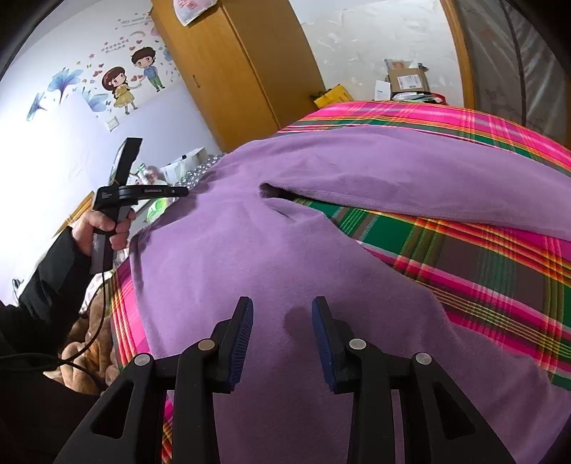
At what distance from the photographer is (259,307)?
6.22 inches

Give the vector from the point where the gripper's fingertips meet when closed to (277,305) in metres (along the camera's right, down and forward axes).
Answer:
(-0.007, 0.007, 0.025)

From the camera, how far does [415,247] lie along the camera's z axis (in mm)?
154

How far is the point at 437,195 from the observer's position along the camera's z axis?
172 millimetres

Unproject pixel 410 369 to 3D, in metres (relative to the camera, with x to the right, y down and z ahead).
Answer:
(0.048, 0.047, 0.064)

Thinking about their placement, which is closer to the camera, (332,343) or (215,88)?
(332,343)

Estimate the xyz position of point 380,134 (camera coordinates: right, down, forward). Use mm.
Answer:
(147, -172, 285)

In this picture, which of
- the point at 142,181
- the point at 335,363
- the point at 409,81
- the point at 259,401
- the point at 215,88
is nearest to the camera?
the point at 335,363

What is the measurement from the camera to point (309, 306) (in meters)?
0.147

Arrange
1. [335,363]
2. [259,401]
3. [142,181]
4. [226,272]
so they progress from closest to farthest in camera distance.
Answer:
[335,363] → [259,401] → [226,272] → [142,181]

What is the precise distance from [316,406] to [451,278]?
0.409 ft

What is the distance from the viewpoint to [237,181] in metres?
0.339

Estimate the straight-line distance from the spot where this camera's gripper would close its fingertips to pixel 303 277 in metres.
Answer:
0.039

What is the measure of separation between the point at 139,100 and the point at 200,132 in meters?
0.622

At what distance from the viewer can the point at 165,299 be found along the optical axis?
0.204 m

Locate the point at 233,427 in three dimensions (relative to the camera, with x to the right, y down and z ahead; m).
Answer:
(-0.033, 0.115, 0.101)

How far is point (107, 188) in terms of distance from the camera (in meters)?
0.232

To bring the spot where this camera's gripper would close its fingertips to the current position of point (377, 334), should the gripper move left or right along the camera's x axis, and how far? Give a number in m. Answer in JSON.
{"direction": "right", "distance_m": 0.055}

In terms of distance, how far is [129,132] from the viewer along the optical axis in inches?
46.15

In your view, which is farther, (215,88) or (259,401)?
(215,88)

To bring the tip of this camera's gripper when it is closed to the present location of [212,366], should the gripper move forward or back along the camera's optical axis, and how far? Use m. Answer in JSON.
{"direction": "back", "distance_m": 0.059}

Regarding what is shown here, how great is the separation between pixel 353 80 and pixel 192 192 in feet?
4.474

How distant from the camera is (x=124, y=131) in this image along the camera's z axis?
1136 millimetres

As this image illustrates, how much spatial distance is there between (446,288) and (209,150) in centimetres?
195.6

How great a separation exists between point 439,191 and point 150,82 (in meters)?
1.937

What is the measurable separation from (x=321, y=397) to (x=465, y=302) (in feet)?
0.370

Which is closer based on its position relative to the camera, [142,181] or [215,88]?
[215,88]
